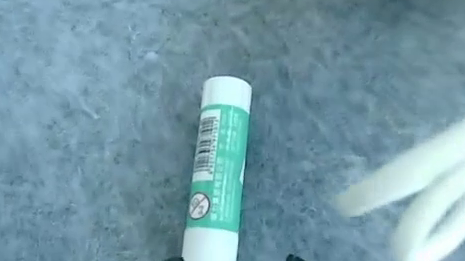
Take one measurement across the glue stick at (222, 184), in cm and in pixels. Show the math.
Actual span ≈ 1.9 cm
Edges: (191, 182), (242, 186)
Apparent span = √((242 − 191)² + (186 − 182)²) = 51 px
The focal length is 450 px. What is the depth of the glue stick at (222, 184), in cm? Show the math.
Distance = focal length × actual span / apparent span = 450 × 1.9 / 51 = 16.8 cm
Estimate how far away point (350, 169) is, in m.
0.170
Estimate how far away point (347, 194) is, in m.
0.168
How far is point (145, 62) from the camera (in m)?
0.198
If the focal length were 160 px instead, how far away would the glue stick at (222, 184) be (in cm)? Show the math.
Distance = focal length × actual span / apparent span = 160 × 1.9 / 51 = 6.0 cm
